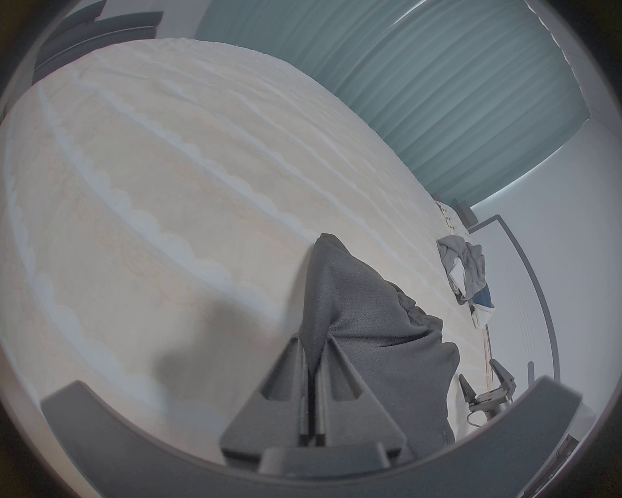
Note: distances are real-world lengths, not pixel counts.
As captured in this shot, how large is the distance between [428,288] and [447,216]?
1122mm

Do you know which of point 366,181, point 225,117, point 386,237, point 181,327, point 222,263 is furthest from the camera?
point 366,181

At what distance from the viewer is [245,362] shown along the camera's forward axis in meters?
0.082

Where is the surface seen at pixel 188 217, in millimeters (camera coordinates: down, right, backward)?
(-21, -83, -99)

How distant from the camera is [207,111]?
0.487 ft

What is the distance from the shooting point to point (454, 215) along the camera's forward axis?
1.008 meters

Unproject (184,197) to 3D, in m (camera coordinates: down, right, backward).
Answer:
(-0.037, -0.091, -0.102)

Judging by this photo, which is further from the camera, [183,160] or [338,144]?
[338,144]

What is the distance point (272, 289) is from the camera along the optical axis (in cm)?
11.4

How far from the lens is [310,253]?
0.148 m

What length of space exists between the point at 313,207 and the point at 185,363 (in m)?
0.169

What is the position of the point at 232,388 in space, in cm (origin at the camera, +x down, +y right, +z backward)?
(7.6, -4.2, -7.1)

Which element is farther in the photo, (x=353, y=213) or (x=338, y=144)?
(x=338, y=144)

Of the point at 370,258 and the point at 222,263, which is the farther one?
the point at 370,258

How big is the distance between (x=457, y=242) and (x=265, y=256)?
64.5cm

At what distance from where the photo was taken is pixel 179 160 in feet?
0.358

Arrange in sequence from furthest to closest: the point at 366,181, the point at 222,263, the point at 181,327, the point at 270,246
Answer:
1. the point at 366,181
2. the point at 270,246
3. the point at 222,263
4. the point at 181,327

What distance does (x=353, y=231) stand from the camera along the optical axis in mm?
204

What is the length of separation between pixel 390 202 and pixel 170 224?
15.25 inches

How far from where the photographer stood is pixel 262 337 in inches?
3.72

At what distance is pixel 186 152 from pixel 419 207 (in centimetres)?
68.9

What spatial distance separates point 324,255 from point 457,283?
0.527 m

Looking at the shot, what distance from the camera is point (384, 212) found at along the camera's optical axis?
29.7cm
